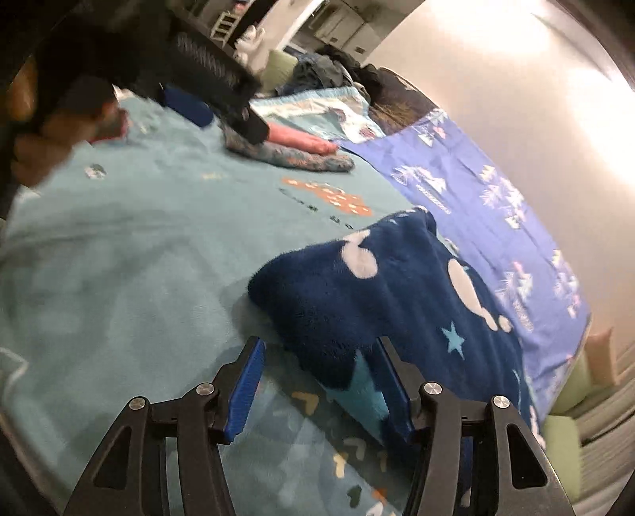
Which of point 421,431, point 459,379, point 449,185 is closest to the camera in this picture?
point 421,431

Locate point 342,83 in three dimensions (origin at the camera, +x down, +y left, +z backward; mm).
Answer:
(-922, -113, -881)

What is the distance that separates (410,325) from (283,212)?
0.15 metres

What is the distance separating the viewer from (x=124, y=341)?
82mm

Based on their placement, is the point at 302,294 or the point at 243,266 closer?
the point at 302,294

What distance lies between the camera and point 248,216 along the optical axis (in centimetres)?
19.2

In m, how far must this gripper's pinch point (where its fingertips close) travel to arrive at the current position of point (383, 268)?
0.06

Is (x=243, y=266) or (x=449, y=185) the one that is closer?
(x=243, y=266)

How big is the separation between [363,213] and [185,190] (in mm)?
221

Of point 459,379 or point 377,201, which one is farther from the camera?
point 377,201

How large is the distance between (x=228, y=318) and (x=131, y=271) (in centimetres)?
6.2

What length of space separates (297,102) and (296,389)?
1.03 metres

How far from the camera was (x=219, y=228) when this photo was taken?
16.4 cm

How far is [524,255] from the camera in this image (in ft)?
2.66

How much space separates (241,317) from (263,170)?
0.32 meters

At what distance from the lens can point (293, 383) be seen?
113mm

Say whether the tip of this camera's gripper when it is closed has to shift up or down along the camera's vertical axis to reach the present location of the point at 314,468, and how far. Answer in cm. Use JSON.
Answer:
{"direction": "down", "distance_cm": 5.0}

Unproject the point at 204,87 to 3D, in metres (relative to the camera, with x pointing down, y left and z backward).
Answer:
(-0.086, 0.051, -0.076)

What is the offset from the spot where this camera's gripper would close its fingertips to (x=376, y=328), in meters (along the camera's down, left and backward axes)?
(-0.011, -0.028, 0.008)

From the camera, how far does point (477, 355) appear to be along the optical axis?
0.14 meters

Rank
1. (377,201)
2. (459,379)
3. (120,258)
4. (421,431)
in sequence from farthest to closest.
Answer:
(377,201)
(459,379)
(120,258)
(421,431)

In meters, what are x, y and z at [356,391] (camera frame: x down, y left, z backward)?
(0.053, -0.018, -0.106)

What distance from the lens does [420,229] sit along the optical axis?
0.630ft

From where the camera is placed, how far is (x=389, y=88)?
100.0 centimetres

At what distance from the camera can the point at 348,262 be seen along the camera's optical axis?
0.14m

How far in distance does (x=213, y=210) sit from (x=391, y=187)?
0.54m

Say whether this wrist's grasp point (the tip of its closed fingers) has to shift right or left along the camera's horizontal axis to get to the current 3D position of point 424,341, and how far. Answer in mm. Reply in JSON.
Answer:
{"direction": "right", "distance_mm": 59}
